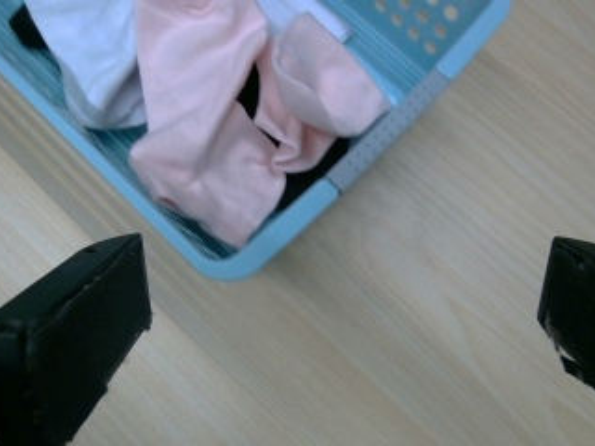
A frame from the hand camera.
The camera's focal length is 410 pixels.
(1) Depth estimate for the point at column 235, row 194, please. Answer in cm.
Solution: About 23.5 cm
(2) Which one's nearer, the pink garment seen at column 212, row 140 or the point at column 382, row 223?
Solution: The pink garment seen at column 212, row 140
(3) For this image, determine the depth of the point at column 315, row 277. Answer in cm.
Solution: About 25.0 cm
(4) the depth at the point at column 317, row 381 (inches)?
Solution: About 9.3 in
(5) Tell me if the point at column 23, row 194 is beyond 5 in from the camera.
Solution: Yes
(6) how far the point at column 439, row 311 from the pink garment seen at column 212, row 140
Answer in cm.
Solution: About 17.0 cm
